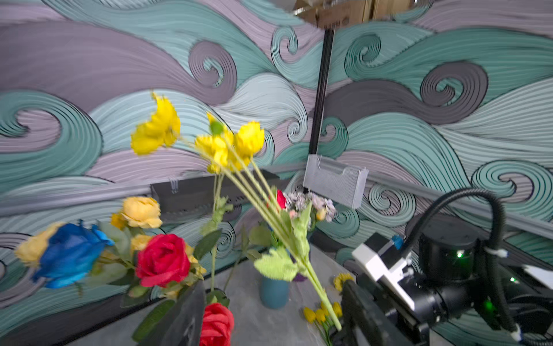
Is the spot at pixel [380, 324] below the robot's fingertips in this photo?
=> yes
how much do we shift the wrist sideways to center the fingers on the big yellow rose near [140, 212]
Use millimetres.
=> 211 left
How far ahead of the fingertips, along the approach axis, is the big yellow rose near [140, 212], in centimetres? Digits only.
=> 19.1
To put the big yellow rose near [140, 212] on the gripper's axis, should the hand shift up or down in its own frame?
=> down
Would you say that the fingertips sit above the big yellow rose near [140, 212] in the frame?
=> no
